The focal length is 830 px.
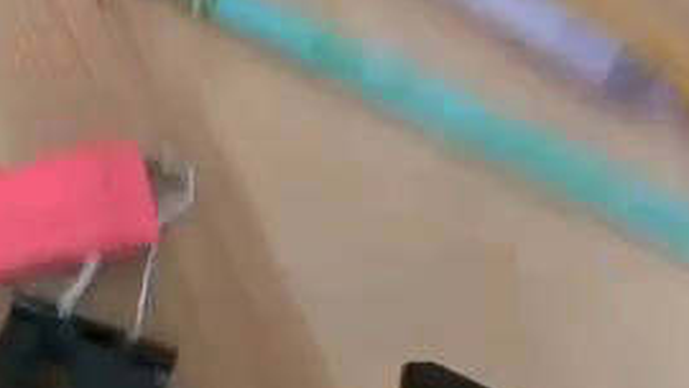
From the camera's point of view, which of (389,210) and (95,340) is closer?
(95,340)

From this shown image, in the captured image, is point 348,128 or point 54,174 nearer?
point 54,174

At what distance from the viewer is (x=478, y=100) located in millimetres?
180

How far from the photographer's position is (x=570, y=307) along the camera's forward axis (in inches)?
6.86

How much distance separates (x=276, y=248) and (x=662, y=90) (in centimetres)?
8.7

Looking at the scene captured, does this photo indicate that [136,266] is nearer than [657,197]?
Yes

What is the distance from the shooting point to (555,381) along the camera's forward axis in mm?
170

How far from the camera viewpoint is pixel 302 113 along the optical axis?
0.562 feet

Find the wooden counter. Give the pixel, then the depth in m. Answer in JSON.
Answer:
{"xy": [414, 307], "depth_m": 0.167}

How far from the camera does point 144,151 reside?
0.162m

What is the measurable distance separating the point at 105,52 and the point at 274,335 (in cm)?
6.7

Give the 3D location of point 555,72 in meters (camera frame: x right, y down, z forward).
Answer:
(0.042, -0.024, 0.186)

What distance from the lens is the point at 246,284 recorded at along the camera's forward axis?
160 mm

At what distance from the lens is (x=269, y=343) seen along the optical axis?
0.159m

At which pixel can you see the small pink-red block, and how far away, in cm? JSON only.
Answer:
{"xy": [26, 215], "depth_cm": 14.5}

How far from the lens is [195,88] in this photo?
16.8 cm

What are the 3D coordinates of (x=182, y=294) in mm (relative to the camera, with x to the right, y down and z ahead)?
(-31, 19, 157)

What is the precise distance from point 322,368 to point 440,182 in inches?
1.76

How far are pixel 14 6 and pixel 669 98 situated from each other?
0.137m
